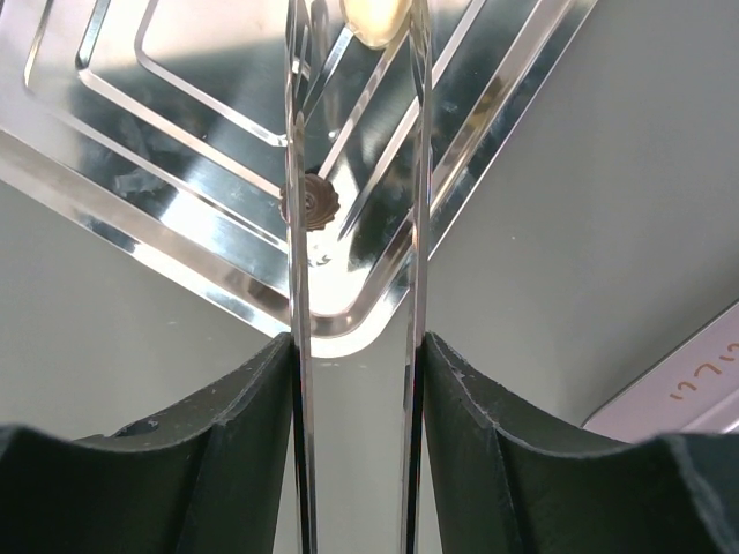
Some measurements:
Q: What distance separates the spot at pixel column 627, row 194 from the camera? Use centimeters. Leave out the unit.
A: 21.3
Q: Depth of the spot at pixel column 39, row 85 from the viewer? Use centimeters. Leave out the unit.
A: 22.1
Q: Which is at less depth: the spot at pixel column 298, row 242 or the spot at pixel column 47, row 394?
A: spot at pixel column 298, row 242
